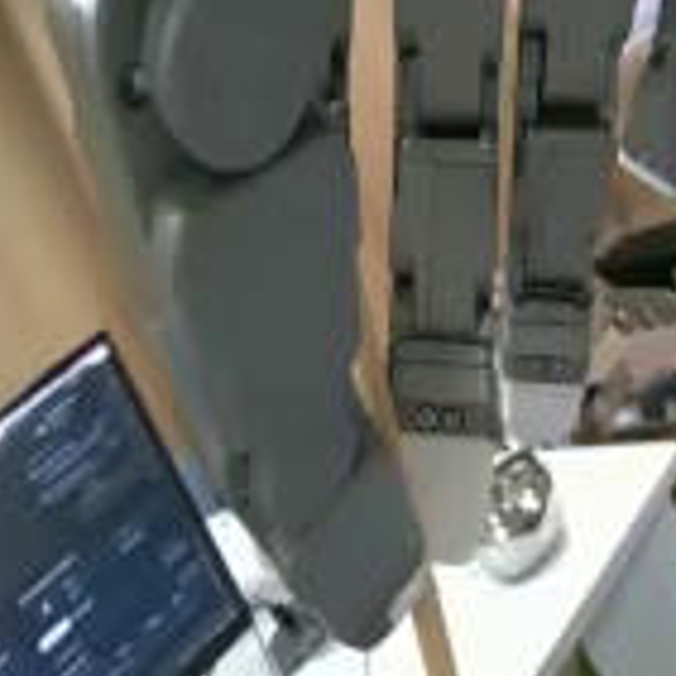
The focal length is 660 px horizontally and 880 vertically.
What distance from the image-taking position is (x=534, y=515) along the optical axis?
676 millimetres

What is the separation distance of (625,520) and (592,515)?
1.91 inches

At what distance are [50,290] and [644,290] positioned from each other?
7.133 ft

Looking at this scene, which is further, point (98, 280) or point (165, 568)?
point (98, 280)

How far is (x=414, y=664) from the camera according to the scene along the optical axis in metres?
0.693

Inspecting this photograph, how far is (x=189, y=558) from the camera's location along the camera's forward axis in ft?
2.676

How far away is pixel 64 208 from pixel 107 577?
1965 mm

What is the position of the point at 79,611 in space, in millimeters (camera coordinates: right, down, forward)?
(-289, 231, 786)

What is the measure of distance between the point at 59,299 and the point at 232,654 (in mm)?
1770

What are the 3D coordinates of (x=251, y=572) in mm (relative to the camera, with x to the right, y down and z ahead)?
(-111, 232, 893)

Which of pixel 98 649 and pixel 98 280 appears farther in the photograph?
pixel 98 280

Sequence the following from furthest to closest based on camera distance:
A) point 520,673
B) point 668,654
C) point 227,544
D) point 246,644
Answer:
1. point 246,644
2. point 227,544
3. point 668,654
4. point 520,673

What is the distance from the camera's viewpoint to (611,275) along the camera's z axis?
2458mm

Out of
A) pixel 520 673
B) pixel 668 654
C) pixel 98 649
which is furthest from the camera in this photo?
pixel 98 649

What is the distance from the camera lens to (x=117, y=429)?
2.703 feet

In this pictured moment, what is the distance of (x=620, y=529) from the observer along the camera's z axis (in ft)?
2.068

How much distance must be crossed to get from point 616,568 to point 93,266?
2.294 m

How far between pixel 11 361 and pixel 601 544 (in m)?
2.274

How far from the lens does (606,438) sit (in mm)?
2050

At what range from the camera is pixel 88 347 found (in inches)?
32.66

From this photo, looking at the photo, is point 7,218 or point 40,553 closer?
point 40,553

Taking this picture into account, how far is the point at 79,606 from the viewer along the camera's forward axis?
0.786 meters

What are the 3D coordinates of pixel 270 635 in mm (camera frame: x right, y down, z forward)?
(-93, 316, 963)
